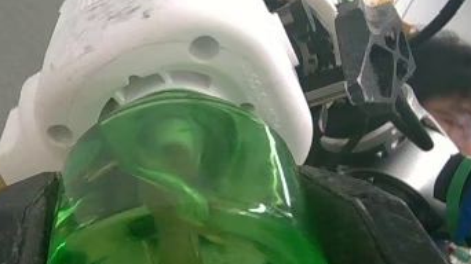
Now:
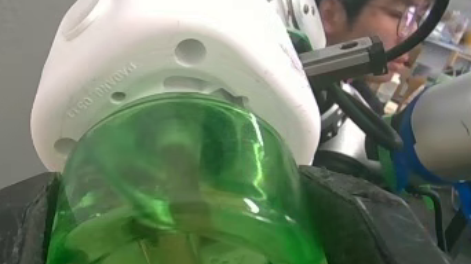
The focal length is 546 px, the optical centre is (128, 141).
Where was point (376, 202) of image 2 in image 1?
on the gripper
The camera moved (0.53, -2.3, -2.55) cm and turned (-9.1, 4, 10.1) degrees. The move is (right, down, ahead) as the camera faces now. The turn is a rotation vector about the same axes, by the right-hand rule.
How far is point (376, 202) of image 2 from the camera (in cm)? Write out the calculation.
Match in image 1: it moves with the camera, so can't triangulate
Depth ~ 7.5 cm
